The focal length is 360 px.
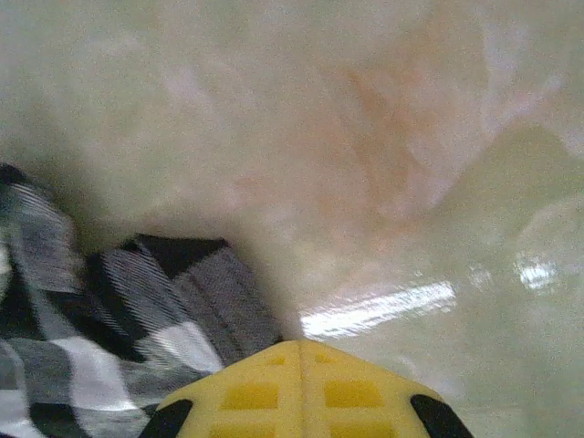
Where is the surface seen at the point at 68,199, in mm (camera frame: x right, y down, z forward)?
(-92, -8, 143)

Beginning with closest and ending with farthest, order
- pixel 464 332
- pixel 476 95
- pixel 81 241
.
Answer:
pixel 476 95 → pixel 464 332 → pixel 81 241

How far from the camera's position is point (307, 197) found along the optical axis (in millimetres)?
118

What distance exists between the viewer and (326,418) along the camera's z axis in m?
0.06

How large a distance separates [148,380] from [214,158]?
0.10 meters

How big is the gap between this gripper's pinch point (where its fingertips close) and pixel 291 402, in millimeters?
32

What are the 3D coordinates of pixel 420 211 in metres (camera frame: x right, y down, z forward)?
(0.039, -0.003, 0.110)

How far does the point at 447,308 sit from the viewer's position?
0.12 meters

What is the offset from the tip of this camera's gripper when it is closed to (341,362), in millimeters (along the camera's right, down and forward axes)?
(8, -6, -17)

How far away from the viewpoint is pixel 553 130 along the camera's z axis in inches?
3.70

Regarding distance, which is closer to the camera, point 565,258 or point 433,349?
point 565,258

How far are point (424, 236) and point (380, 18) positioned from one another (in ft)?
0.21

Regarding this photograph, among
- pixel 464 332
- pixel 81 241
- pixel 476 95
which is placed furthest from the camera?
pixel 81 241

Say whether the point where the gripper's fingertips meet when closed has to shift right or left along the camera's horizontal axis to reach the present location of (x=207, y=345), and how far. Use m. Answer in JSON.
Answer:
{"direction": "left", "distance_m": 0.032}

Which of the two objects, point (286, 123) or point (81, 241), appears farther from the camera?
point (81, 241)

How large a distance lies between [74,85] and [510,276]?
16.1 centimetres

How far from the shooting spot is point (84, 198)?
141 millimetres

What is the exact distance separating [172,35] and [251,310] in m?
0.10

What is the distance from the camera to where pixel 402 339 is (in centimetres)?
12.7

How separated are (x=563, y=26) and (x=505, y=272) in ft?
0.22

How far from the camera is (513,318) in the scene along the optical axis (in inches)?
4.50

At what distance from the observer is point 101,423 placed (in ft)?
0.55

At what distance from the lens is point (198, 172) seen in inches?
4.90

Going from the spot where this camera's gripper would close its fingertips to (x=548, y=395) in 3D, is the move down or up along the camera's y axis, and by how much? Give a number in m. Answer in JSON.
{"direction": "down", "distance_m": 0.024}

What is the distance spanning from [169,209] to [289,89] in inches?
2.48

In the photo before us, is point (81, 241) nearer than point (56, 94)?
No

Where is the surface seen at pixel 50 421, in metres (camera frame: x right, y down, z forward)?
(-0.124, 0.103, 0.179)
